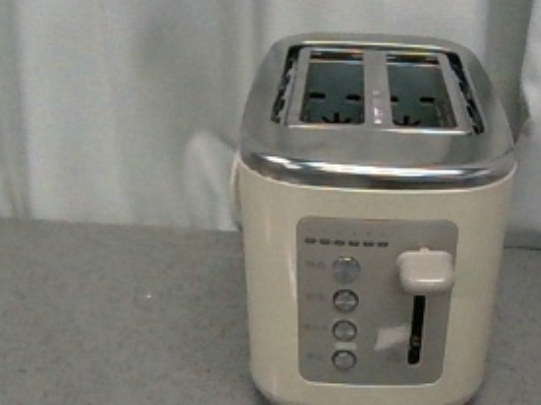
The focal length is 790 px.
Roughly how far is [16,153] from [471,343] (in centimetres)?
47.5

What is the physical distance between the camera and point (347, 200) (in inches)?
15.63

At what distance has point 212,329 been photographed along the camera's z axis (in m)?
0.58

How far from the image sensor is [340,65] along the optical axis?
1.790 ft

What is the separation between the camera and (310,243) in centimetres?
41.1

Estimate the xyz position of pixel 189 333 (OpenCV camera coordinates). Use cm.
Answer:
(-5.9, 9.7, 58.3)

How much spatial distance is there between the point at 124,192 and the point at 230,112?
122 mm

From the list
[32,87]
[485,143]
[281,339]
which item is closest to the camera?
[485,143]

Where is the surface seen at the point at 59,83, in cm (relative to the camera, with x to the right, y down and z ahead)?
(-17.0, -9.6, 70.0)

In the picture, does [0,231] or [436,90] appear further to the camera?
[0,231]

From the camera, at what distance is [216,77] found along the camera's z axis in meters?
0.69

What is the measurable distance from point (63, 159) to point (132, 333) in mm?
211

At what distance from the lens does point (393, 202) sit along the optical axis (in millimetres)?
393

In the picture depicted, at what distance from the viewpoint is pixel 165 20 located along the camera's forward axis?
65.4 cm

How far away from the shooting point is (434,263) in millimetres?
393

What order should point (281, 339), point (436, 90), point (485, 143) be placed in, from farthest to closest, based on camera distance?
1. point (436, 90)
2. point (281, 339)
3. point (485, 143)

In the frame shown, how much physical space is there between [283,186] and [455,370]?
0.503 ft

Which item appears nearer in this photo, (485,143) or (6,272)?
(485,143)

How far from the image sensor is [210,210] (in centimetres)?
72.9

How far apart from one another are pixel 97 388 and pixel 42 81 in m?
0.29

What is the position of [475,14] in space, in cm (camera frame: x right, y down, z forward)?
(15.7, -14.3, 60.4)

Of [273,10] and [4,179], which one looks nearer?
[273,10]

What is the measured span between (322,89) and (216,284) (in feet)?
0.67
